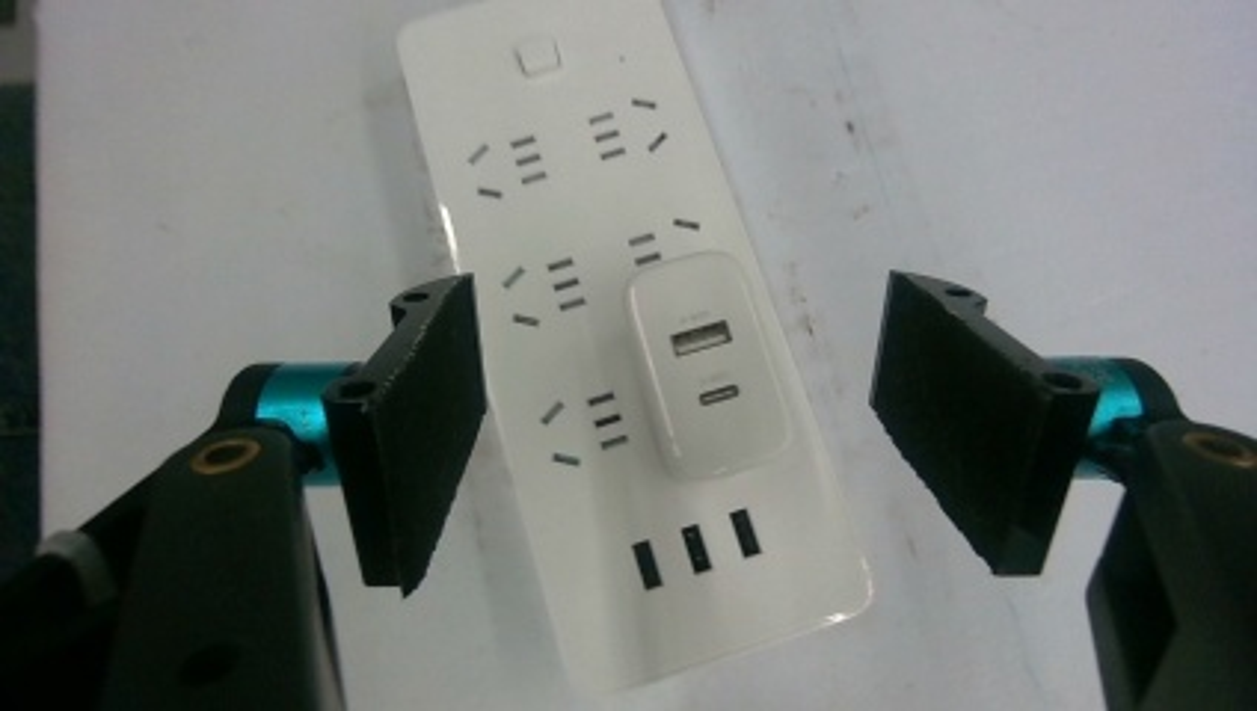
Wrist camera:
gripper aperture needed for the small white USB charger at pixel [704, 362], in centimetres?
4 centimetres
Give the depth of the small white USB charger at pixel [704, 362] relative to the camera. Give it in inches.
7 inches
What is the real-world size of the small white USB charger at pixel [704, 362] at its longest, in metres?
0.06 metres
